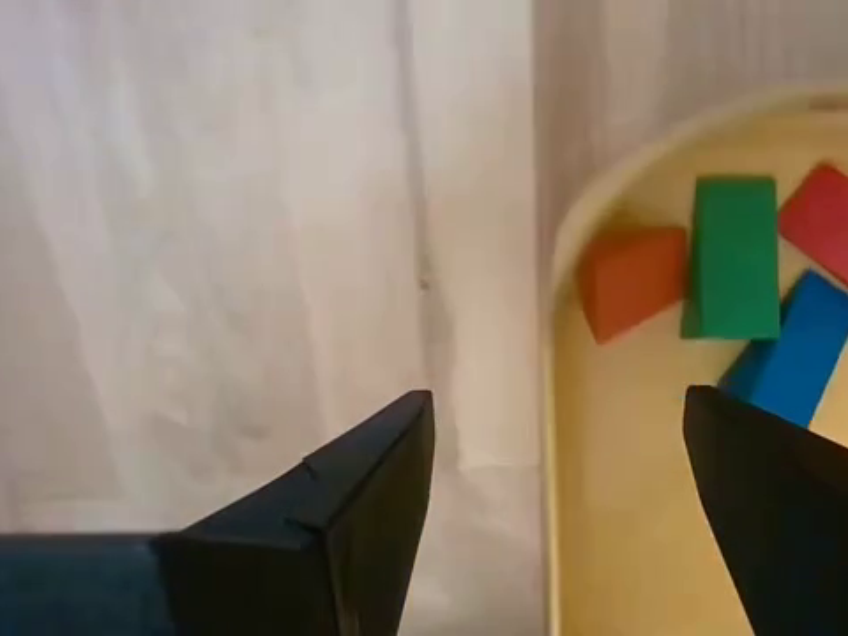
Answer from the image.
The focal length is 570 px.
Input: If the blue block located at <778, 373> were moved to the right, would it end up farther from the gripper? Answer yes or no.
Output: Yes
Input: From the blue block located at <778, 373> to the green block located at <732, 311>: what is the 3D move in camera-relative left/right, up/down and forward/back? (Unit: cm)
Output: 2.1 to the left, then 2.4 up, then 0.8 back
